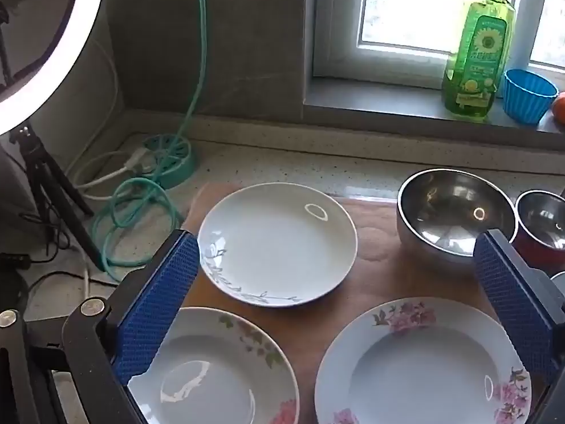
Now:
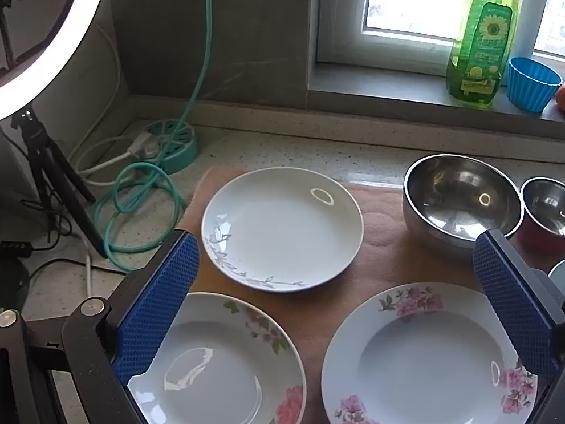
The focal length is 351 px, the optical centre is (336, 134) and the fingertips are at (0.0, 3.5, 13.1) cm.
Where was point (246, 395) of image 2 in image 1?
[239, 408]
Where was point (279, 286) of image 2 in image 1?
[273, 301]
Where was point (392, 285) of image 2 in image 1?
[386, 300]
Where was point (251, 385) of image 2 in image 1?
[245, 398]
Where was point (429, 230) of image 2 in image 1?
[422, 246]
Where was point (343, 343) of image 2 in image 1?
[336, 357]
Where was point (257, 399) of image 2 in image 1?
[251, 412]
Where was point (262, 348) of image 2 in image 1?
[256, 362]
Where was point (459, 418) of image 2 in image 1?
out of view
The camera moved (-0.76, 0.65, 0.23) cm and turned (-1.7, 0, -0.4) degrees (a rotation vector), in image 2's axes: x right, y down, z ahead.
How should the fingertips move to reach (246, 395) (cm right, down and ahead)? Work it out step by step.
Match in image 1: (239, 408)
Lens distortion: too large to triangulate
Depth ≈ 23.8 cm
Right of the camera ≈ -7.9 cm
Down from the camera ≈ 23.0 cm
Offset = (right, down, depth) - fingertips = (-7.9, 23.0, 23.8) - (0.0, 3.5, 13.1) = (-7.9, 19.5, 10.7) cm
Between the fingers? no
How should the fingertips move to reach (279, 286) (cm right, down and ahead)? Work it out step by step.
Match in image 1: (273, 301)
Lens distortion: too large to triangulate
Depth ≈ 32.0 cm
Right of the camera ≈ -5.6 cm
Down from the camera ≈ 15.0 cm
Offset = (right, down, depth) - fingertips = (-5.6, 15.0, 32.0) - (0.0, 3.5, 13.1) = (-5.6, 11.5, 18.9) cm
Between the fingers? no
